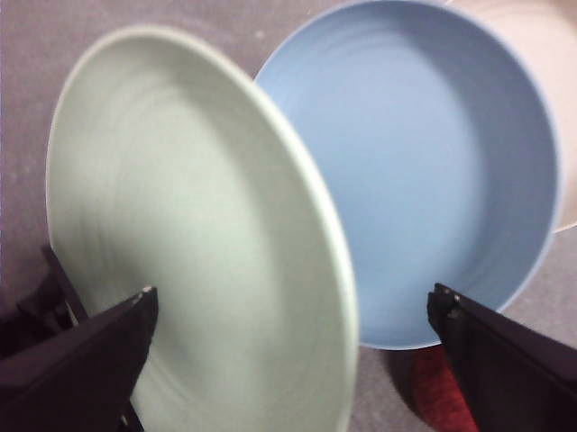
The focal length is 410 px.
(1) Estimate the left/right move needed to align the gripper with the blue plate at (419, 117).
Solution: 7.1 centimetres right to line up with the blue plate at (419, 117).
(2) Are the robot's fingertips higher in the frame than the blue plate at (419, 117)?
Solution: No.
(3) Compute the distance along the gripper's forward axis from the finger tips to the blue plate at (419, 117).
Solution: Approximately 12.6 centimetres.
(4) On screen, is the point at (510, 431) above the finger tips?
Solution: No.
